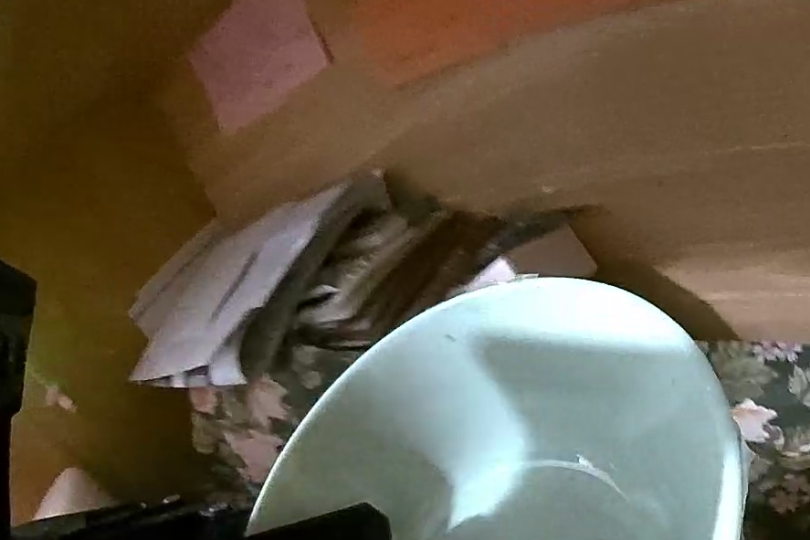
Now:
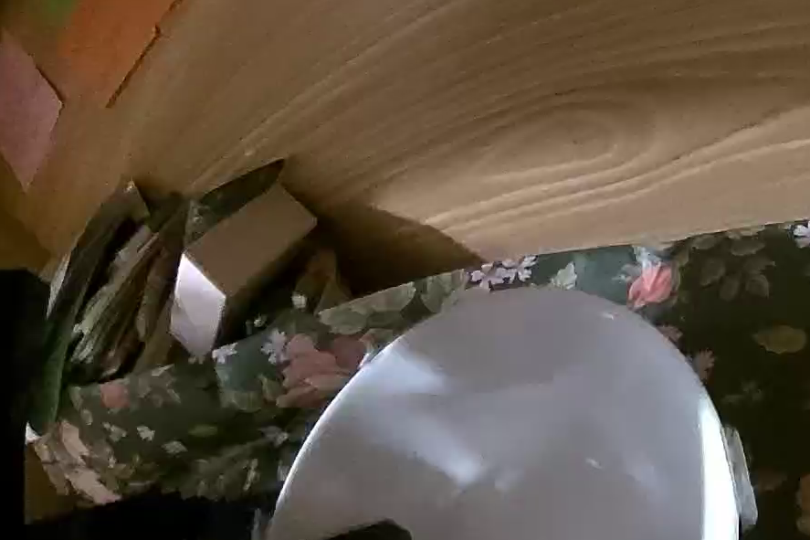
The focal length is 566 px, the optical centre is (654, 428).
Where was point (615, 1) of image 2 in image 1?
out of view
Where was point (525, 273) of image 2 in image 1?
[788, 357]
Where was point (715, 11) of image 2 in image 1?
out of view
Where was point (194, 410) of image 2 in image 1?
hidden
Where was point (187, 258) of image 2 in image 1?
[502, 265]
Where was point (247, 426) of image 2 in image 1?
hidden
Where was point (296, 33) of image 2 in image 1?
[655, 109]
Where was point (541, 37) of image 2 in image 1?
out of view
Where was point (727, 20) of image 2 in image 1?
out of view
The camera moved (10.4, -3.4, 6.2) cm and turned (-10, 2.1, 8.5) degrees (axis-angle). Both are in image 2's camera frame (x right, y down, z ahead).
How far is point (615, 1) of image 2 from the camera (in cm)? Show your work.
Same point in image 1: out of view, so can't triangulate
Depth by eye ≈ 13.6 cm
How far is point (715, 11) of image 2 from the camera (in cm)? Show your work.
Same point in image 1: out of view, so can't triangulate
Depth by eye ≈ 13.5 cm
